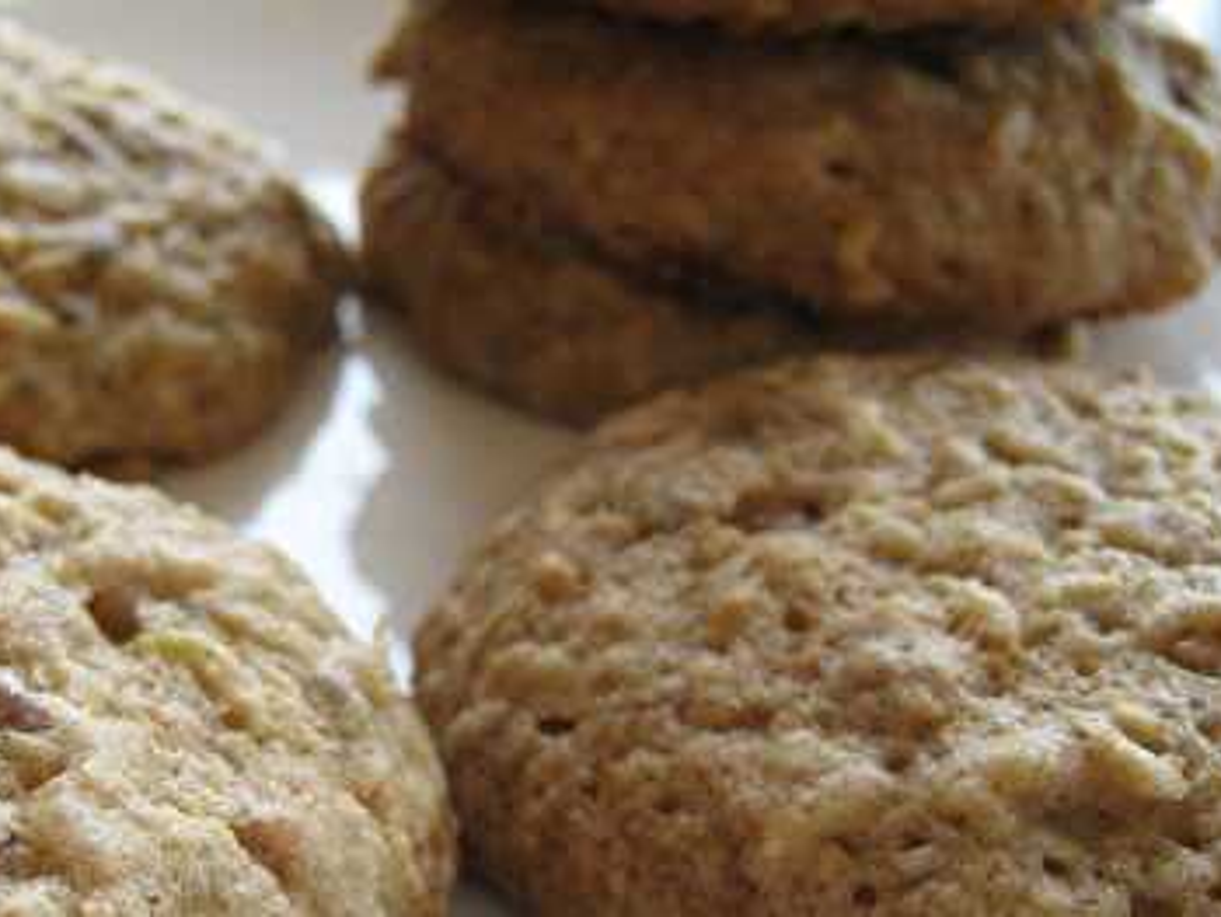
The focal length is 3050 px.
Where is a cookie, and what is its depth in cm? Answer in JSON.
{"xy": [570, 305], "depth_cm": 28.2}
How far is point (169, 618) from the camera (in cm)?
22.8
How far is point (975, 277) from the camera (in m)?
0.266
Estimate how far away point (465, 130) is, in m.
0.283
